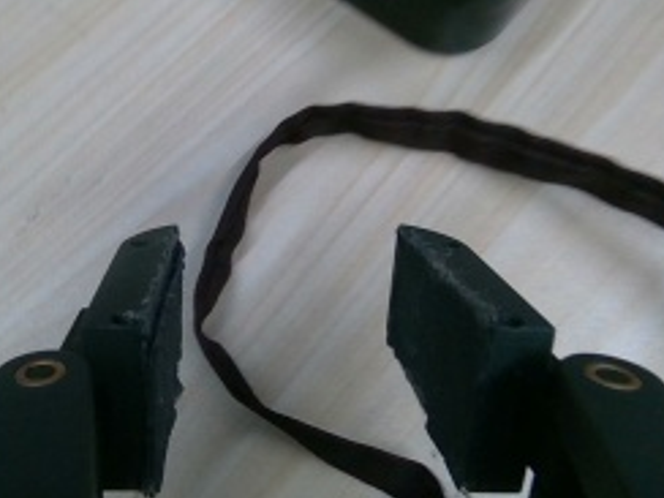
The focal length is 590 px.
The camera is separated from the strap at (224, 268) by 153 millimeters.
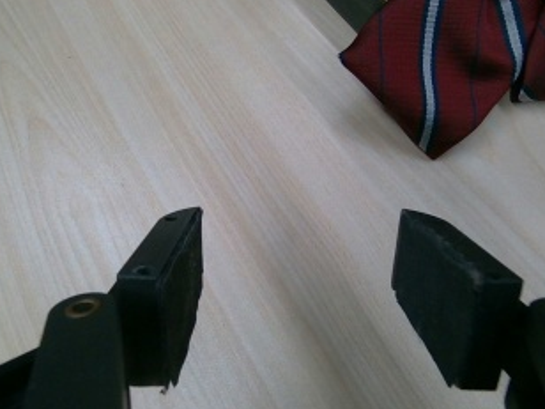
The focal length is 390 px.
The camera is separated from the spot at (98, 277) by 170 millimeters.
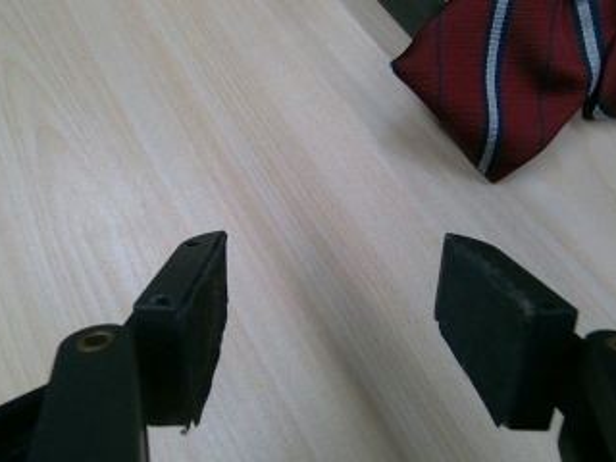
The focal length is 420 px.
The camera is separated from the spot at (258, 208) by 170 millimeters.
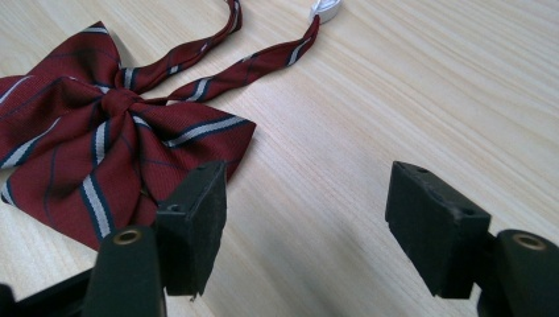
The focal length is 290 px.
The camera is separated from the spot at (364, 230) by 126 millimeters.
